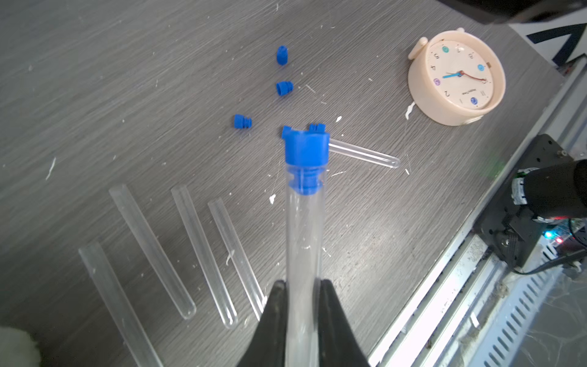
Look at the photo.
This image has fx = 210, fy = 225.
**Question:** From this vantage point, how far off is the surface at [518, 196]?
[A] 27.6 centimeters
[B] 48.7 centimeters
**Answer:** [A] 27.6 centimeters

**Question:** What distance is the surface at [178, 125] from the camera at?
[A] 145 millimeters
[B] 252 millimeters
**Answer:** [B] 252 millimeters

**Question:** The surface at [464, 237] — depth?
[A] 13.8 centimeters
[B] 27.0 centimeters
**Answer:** [B] 27.0 centimeters

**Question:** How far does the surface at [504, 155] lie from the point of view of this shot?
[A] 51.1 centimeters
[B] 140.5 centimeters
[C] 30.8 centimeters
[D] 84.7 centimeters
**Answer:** [C] 30.8 centimeters

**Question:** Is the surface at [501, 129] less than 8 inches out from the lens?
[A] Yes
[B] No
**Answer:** [B] No

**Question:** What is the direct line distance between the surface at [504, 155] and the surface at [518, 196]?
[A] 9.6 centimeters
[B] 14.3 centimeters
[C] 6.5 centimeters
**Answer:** [C] 6.5 centimeters

